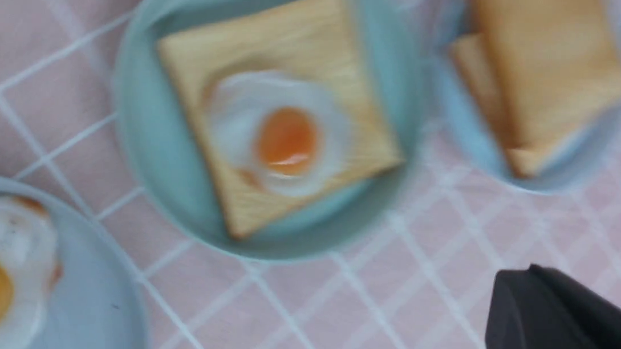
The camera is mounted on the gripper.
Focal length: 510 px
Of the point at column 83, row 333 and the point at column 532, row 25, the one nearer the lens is the point at column 83, row 333.
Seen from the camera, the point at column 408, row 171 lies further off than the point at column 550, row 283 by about 0.24 metres.
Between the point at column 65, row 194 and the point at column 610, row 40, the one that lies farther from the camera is the point at column 610, row 40.
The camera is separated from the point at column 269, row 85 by 0.30 metres.
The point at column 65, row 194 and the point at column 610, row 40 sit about 0.40 metres from each other.
